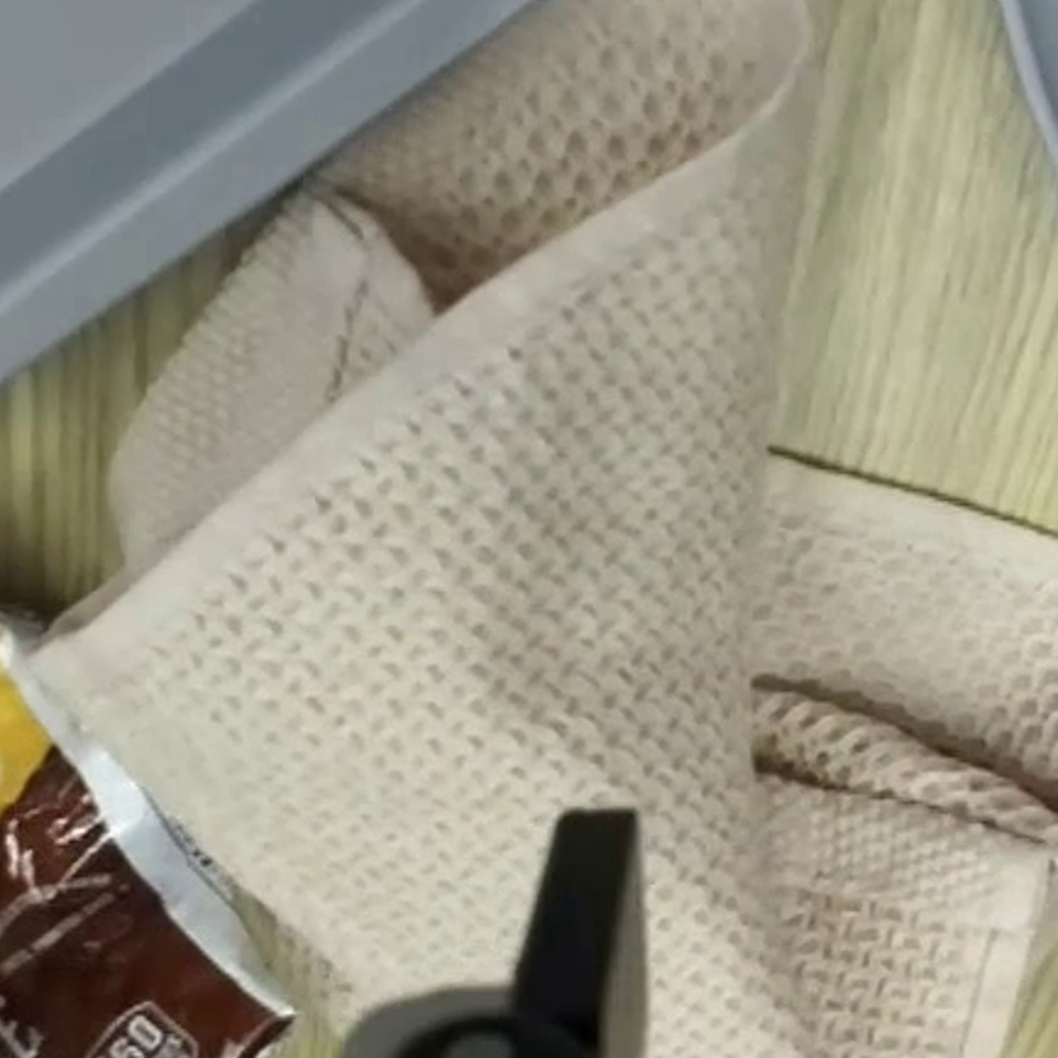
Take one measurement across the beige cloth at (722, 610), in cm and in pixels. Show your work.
Real size ≈ 17.3 cm
Opposite edges: (300, 191), (1054, 940)
Size in pixels = sqrt((1054 - 300)^2 + (940 - 191)^2) = 1063 px
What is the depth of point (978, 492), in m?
0.304
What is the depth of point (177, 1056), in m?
0.307
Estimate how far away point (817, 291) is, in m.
0.283
